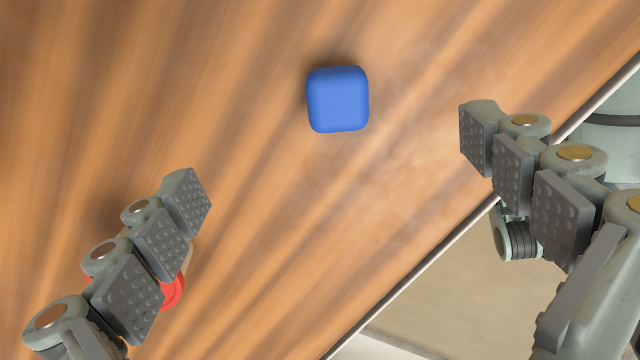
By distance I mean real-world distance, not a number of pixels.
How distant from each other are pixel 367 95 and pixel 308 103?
4.3 centimetres

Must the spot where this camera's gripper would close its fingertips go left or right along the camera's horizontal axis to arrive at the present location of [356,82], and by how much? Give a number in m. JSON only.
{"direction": "right", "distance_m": 0.023}

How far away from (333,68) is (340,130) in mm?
45

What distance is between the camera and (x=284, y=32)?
24.7cm

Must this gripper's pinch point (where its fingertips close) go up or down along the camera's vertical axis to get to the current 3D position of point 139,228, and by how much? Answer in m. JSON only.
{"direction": "down", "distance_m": 0.026}

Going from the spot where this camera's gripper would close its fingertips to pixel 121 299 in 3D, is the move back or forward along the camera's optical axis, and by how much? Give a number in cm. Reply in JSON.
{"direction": "back", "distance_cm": 5.2}

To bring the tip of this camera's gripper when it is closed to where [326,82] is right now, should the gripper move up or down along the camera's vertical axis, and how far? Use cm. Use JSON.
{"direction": "up", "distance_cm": 5.8}

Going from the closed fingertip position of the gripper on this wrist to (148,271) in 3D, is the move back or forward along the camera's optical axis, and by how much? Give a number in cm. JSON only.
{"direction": "back", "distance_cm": 3.2}

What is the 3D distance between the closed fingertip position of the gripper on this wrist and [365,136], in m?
0.149

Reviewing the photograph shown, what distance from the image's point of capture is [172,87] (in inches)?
10.53

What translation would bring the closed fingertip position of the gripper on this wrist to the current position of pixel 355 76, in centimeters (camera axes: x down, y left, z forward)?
(-6.2, -2.3, 8.4)

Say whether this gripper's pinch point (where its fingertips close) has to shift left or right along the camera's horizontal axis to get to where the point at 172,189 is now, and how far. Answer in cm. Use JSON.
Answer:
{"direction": "left", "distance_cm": 6.2}

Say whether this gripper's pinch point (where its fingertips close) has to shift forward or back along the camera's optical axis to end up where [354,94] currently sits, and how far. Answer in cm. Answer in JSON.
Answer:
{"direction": "forward", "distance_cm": 8.8}

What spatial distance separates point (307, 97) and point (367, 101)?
4.4 cm

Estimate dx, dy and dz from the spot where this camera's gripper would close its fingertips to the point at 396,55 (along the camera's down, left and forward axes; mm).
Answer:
(-85, -56, 107)

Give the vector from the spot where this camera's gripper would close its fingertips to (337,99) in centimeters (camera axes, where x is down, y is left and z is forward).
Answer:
(-4.8, -1.0, 8.9)

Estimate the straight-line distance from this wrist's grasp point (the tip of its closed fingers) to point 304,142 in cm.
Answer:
14.7

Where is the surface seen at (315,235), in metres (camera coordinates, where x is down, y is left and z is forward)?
(0.058, 0.005, 0.350)

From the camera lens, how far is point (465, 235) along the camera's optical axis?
137.6cm

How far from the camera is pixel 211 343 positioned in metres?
0.447
